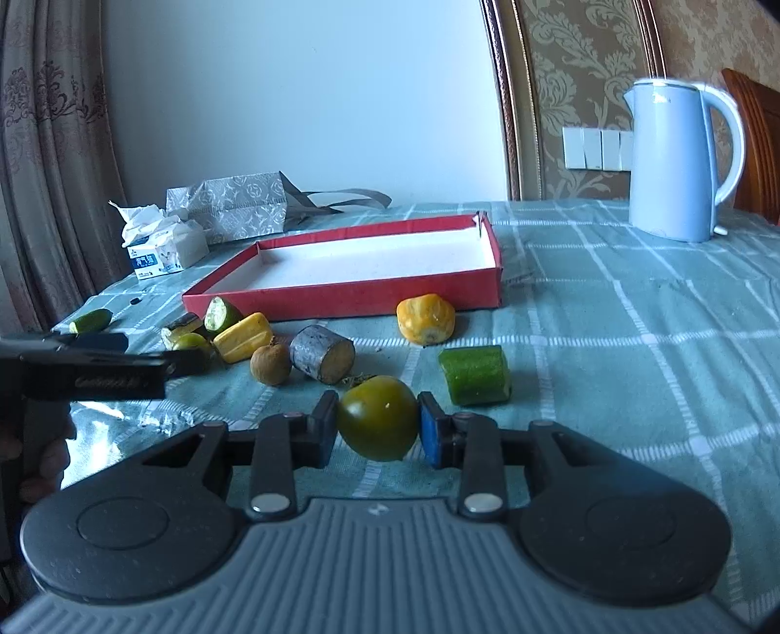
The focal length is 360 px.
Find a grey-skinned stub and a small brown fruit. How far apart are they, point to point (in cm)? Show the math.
Grey-skinned stub: pixel (322, 360), depth ≈ 21.8 cm
Small brown fruit: pixel (271, 365), depth ≈ 23.2 cm
Offset in the image plane ≈ 3.7 cm
Depth offset = 23.2 − 21.8 = 1.4 cm
Total distance = √(offset in the image plane² + depth offset²) = √(3.7² + 1.4²) = 4.0 cm
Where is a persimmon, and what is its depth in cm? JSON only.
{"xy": [378, 418], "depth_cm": 11.7}
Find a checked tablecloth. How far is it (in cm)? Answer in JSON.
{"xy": [634, 342], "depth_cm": 21.1}
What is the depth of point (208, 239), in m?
0.647
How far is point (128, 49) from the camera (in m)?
0.783
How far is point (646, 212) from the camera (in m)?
0.400
